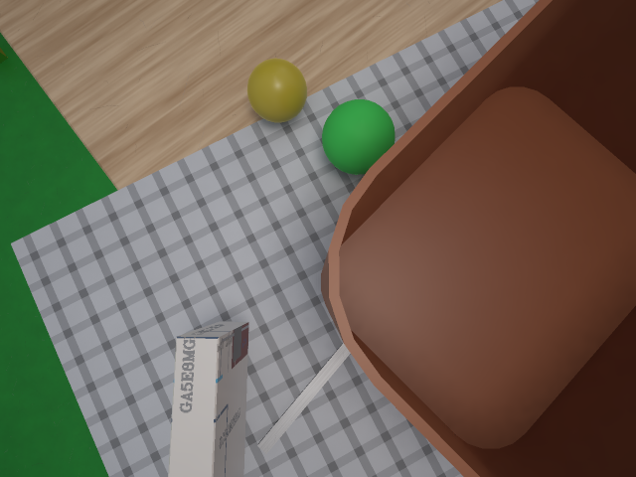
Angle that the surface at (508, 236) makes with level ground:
0 deg
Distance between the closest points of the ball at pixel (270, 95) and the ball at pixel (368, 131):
0.024 m
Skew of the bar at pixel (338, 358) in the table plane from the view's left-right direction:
49 deg
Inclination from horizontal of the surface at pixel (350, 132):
23 deg
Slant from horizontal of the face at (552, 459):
90 deg
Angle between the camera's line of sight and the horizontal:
82 deg
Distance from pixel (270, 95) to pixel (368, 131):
0.079 m
